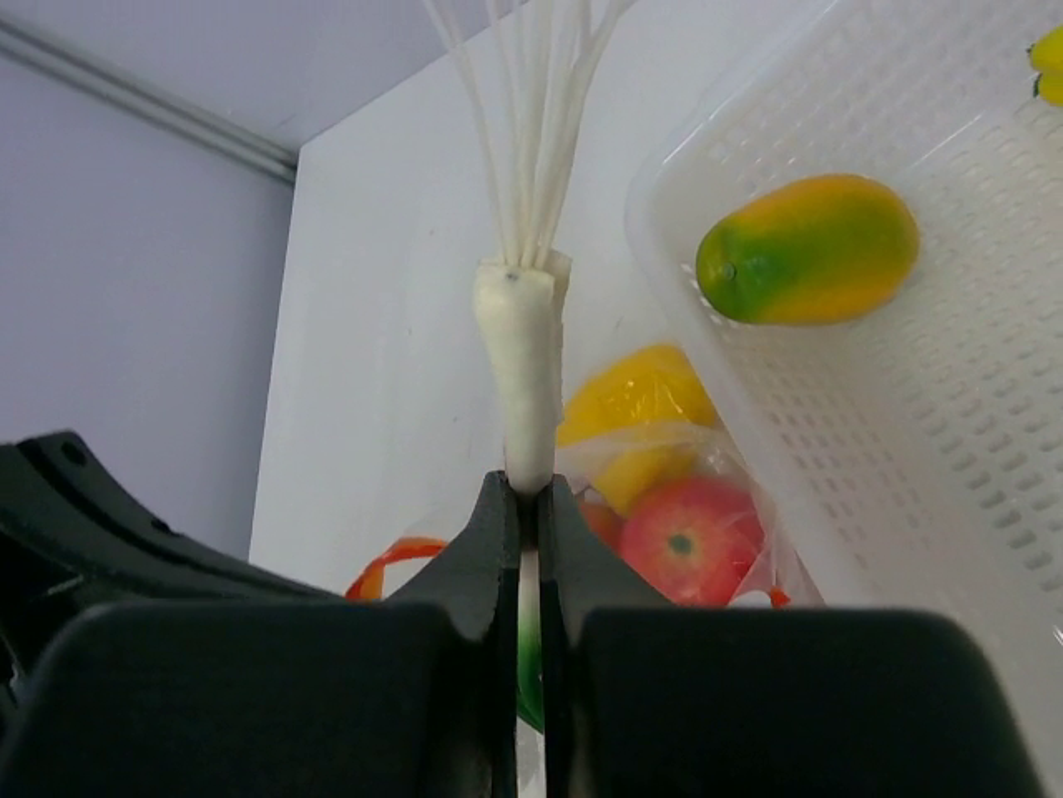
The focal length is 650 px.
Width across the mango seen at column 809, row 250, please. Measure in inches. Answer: About 2.5 inches, judging by the image.
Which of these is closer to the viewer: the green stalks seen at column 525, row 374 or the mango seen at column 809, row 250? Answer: The green stalks, I think.
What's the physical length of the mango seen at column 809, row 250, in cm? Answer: About 10.1 centimetres, I think.
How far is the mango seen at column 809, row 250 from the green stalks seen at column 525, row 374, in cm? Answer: That's roughly 19.6 centimetres.
